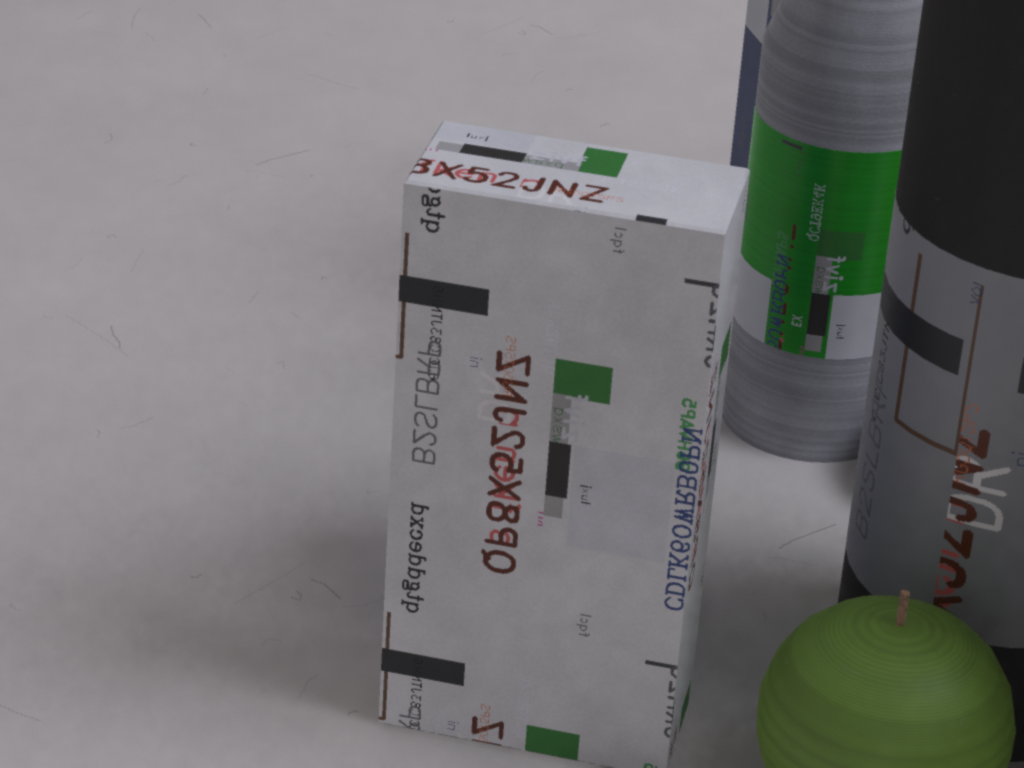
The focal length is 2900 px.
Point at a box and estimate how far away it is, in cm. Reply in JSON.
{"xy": [555, 440], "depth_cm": 77.1}
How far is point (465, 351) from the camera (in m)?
0.764
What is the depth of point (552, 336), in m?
0.756
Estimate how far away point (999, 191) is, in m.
0.749
